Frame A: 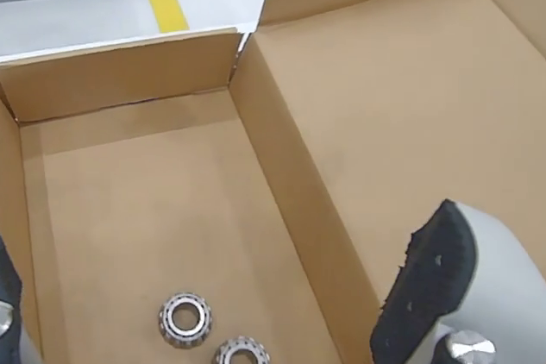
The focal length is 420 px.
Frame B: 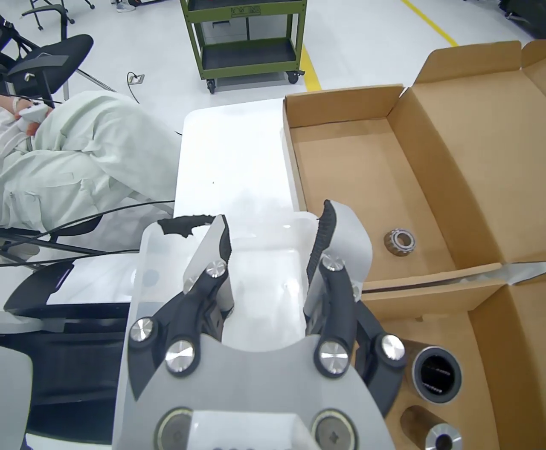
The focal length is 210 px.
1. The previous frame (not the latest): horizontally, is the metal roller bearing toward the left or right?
left
